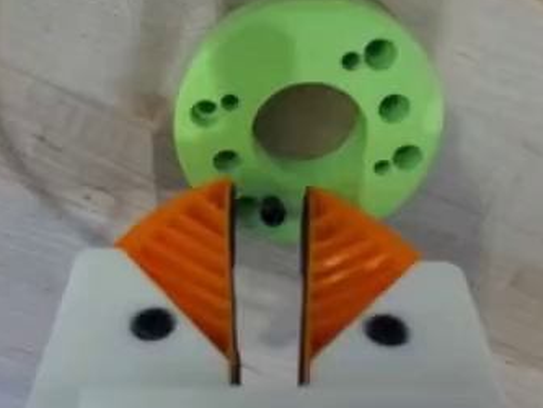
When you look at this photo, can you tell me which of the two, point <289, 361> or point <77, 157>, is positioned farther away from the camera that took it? Point <289, 361>.
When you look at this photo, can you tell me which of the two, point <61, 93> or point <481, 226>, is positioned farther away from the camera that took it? Point <481, 226>.
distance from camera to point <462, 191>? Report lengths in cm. 23.4 cm.
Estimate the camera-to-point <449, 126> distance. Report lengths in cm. 21.9 cm.
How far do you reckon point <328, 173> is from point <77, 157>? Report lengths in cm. 9.4 cm.
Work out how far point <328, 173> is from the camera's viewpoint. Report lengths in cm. 21.2 cm.
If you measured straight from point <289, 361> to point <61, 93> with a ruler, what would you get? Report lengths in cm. 15.0 cm.
